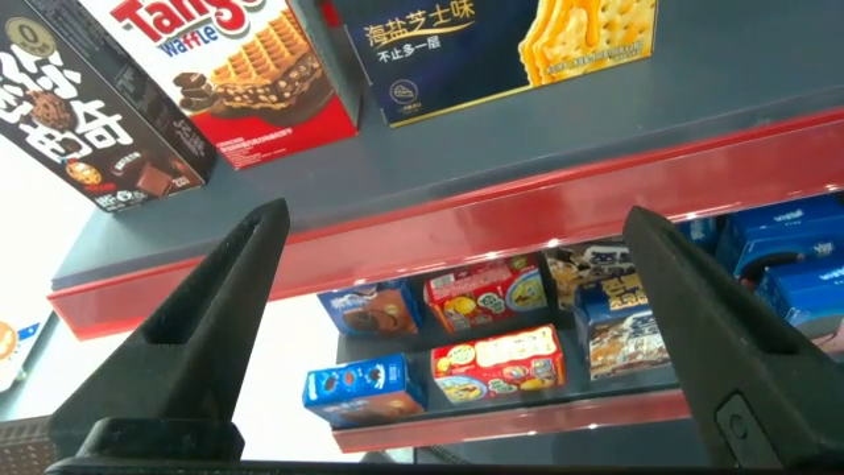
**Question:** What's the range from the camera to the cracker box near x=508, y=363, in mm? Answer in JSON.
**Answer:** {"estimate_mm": 480}

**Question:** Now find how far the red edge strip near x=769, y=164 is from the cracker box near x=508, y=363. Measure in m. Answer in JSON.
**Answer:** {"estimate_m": 0.336}

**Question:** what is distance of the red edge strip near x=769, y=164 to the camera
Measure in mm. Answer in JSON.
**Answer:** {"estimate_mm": 198}

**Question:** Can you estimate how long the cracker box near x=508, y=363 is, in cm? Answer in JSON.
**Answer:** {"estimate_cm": 14.5}

